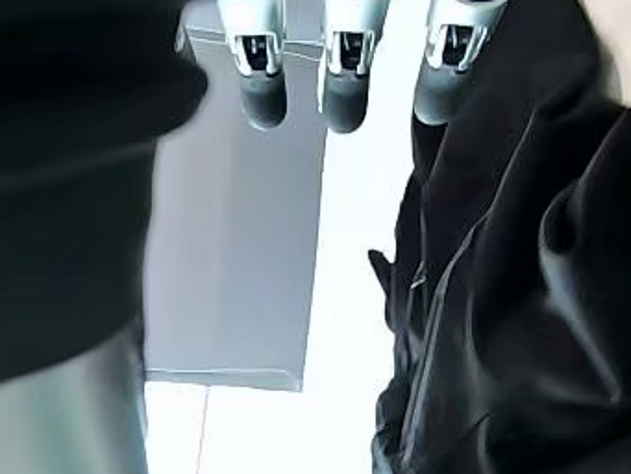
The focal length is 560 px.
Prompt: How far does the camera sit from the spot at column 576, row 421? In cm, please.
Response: 16.8 centimetres

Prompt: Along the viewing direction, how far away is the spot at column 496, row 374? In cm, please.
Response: 19.2 centimetres

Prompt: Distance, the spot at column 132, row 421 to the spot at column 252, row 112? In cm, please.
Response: 11.1 centimetres

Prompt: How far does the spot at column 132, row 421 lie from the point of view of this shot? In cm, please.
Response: 7.3 centimetres

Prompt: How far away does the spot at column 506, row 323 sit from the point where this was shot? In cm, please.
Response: 19.5 centimetres

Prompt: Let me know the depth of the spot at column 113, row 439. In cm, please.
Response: 7.2 centimetres

